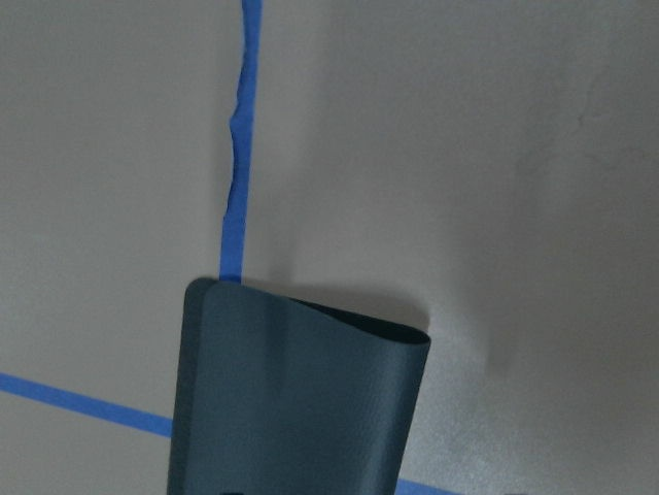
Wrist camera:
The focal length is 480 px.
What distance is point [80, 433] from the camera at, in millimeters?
about 235 millimeters

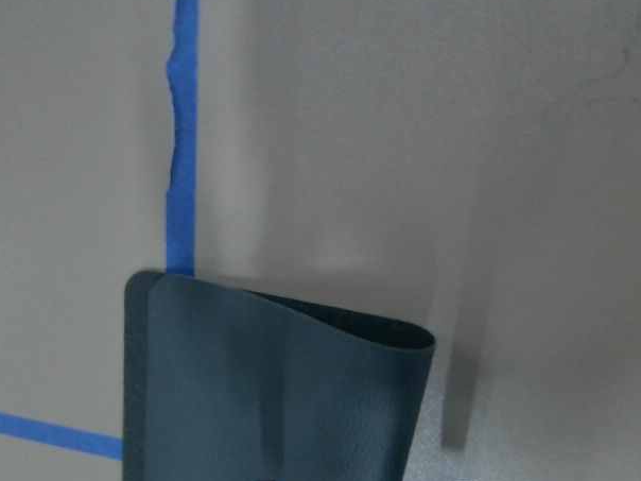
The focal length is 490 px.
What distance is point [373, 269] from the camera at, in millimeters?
about 156 millimeters

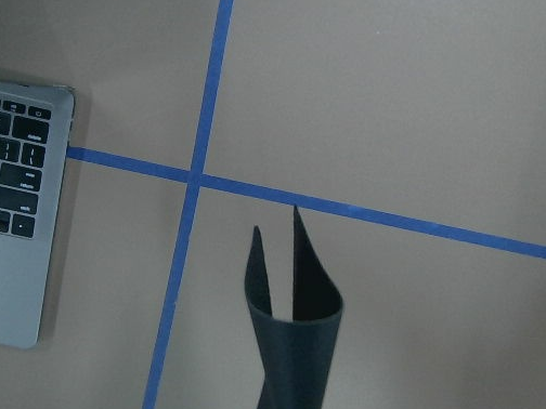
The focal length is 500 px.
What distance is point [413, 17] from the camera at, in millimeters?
about 374 millimeters

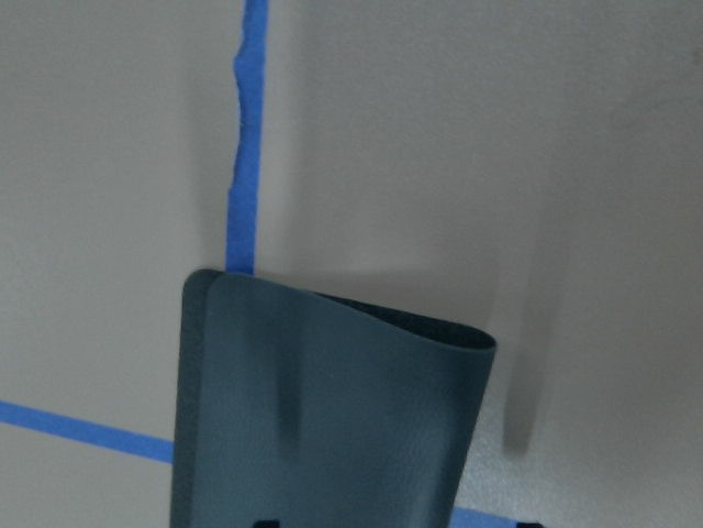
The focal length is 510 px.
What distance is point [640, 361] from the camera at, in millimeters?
about 154 millimeters

